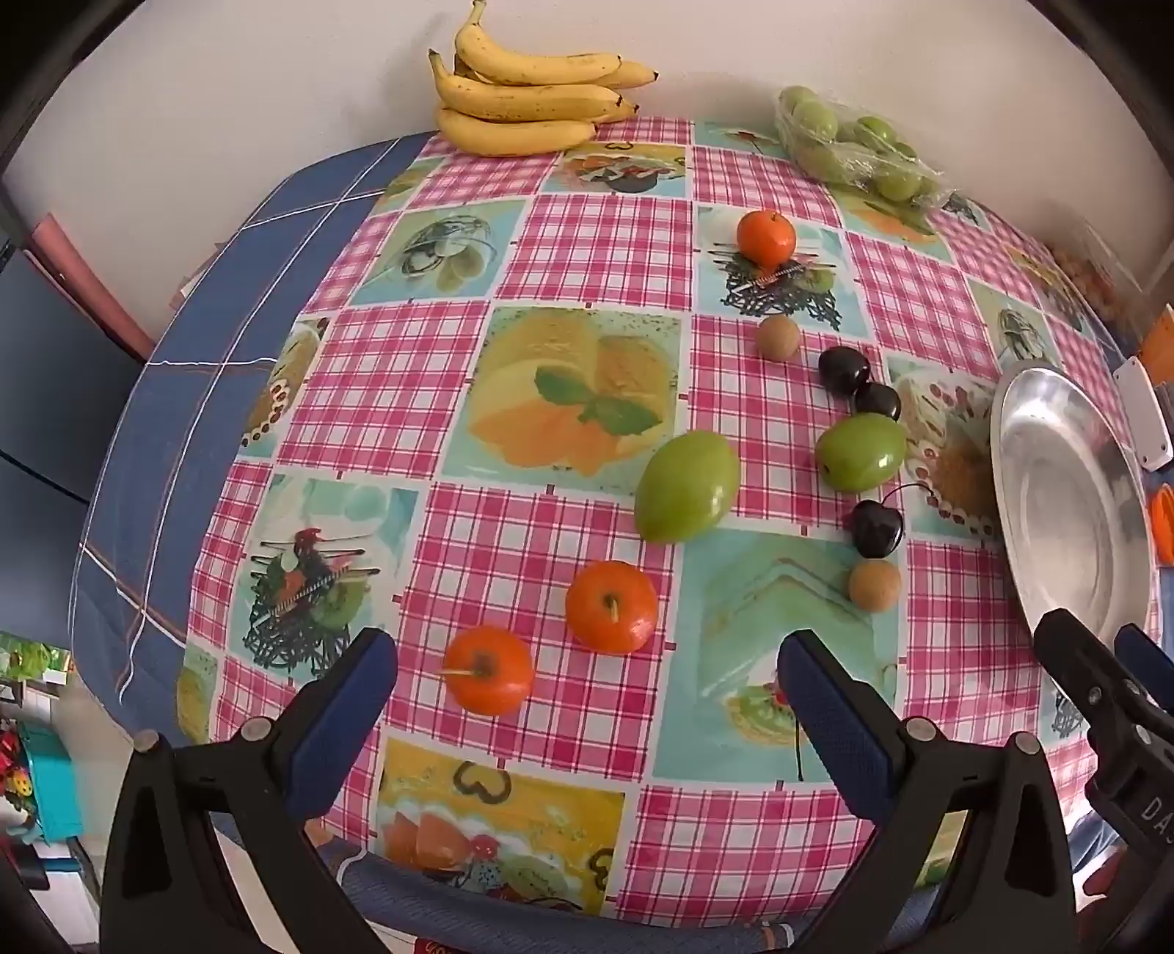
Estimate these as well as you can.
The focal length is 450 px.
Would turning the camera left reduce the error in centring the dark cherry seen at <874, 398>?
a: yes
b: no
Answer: b
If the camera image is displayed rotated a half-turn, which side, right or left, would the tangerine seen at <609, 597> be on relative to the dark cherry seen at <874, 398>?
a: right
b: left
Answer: a
